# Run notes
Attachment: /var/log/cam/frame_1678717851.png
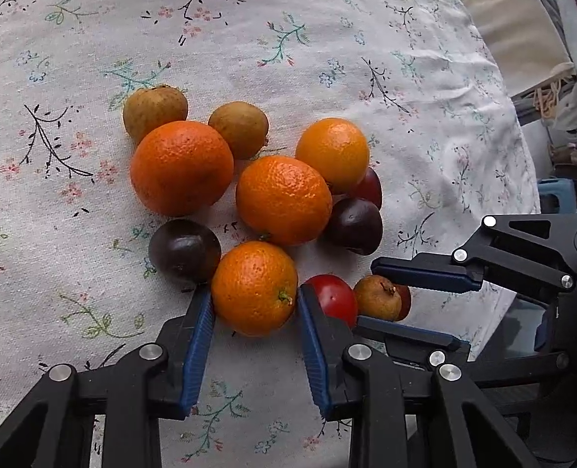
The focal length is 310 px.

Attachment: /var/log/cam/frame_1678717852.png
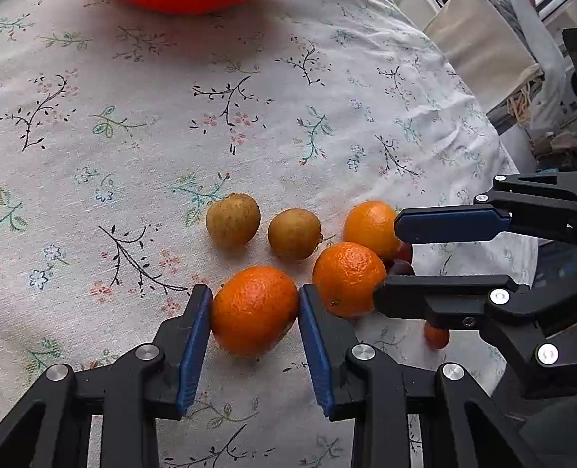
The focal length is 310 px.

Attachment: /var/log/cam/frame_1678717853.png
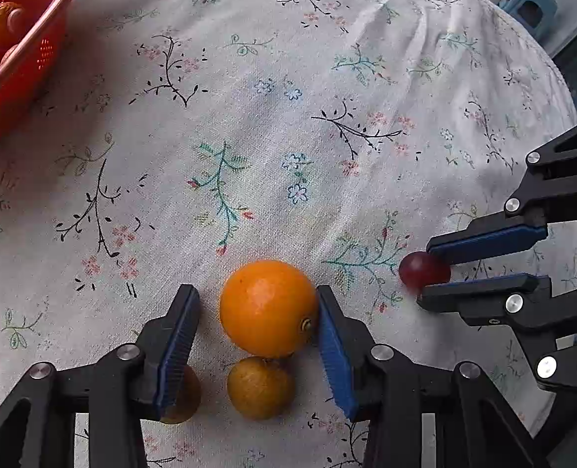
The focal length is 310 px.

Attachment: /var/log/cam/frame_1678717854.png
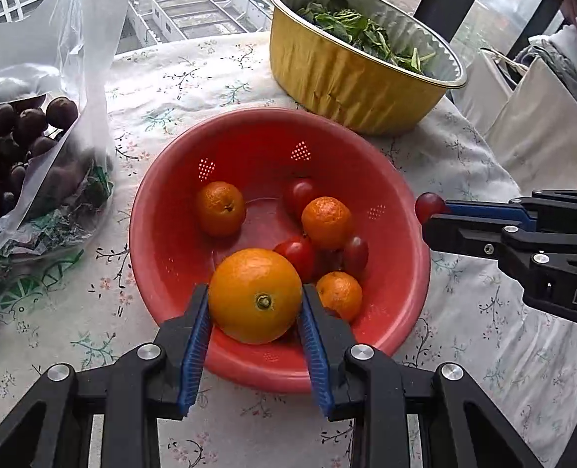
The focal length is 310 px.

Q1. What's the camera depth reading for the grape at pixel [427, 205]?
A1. Roughly 15.3 cm

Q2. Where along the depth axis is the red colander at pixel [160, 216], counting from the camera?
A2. Roughly 17.3 cm

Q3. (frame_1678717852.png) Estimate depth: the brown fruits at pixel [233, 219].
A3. Roughly 13.6 cm

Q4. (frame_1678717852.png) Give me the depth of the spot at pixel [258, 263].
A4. Roughly 15.9 cm

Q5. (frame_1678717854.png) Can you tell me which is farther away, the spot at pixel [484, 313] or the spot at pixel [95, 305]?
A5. The spot at pixel [484, 313]

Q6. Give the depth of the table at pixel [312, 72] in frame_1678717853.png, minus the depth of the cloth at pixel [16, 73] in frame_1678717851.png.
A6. 6.9 cm

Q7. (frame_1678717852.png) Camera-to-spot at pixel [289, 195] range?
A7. Roughly 17.9 cm

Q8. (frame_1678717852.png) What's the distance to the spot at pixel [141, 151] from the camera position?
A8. Roughly 14.6 cm

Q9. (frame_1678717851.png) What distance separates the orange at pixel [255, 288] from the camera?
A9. Roughly 10.8 cm

